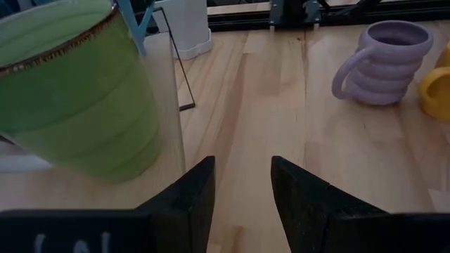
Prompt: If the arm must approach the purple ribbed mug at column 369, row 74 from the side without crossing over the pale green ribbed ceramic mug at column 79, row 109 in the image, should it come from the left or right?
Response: right

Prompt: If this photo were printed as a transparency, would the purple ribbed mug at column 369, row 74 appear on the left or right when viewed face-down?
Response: left

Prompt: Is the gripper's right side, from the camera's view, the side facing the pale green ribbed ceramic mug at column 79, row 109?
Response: no

